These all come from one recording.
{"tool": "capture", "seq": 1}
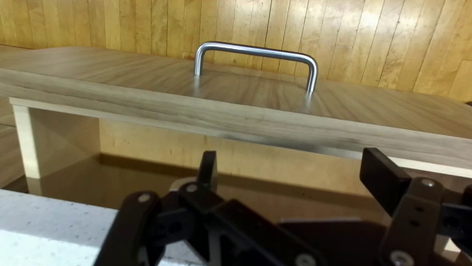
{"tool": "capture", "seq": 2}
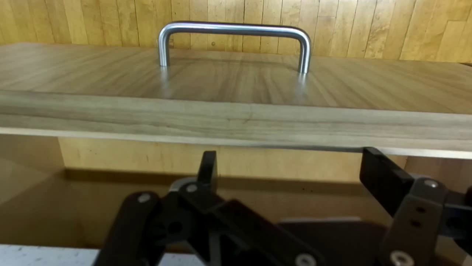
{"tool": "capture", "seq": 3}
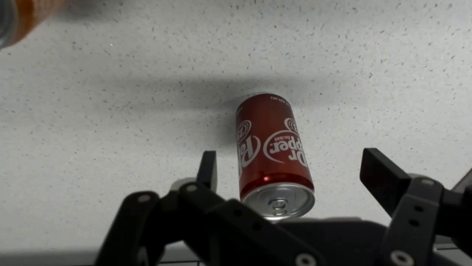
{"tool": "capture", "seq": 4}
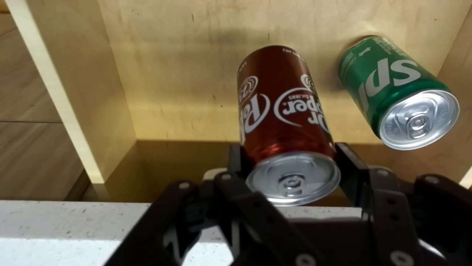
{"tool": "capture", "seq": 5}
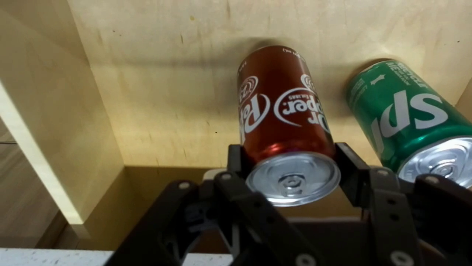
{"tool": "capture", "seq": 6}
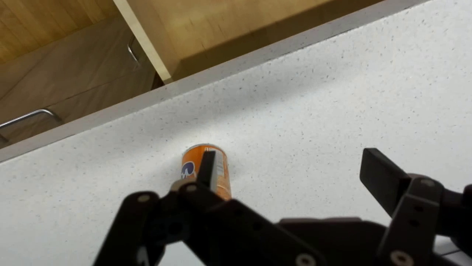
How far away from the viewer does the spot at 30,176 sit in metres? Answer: 0.330m
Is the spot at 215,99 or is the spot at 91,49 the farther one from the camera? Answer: The spot at 91,49
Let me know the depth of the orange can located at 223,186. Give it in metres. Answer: 0.286m
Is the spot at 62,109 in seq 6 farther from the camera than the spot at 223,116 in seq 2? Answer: Yes
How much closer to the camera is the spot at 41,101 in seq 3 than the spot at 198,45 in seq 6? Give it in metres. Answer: 0.157m
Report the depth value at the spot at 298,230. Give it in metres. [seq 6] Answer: 0.090m
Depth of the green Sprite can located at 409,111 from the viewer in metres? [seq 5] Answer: 0.174m
